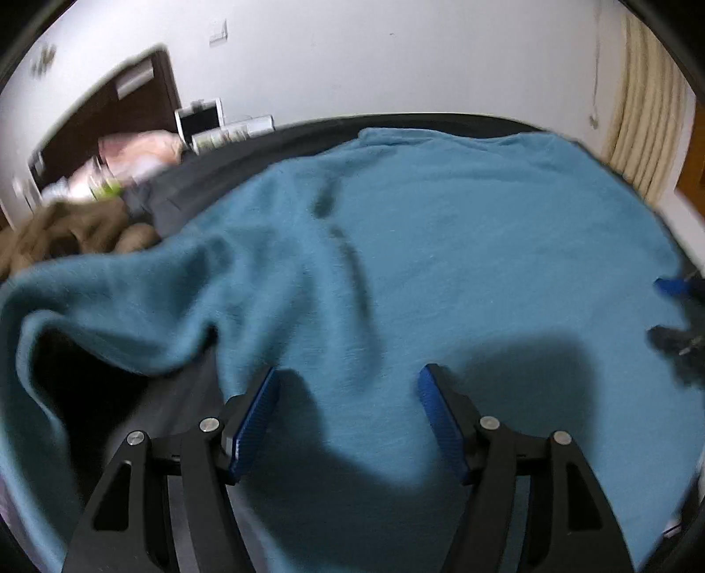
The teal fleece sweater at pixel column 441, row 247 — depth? about 17.8 cm
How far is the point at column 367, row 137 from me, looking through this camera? about 29.2 cm
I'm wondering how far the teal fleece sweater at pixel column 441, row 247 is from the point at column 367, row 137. about 20.4 cm
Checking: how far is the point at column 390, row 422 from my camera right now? about 10.9 cm
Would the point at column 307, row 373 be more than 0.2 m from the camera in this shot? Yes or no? no
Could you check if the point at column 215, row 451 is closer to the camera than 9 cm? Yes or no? yes
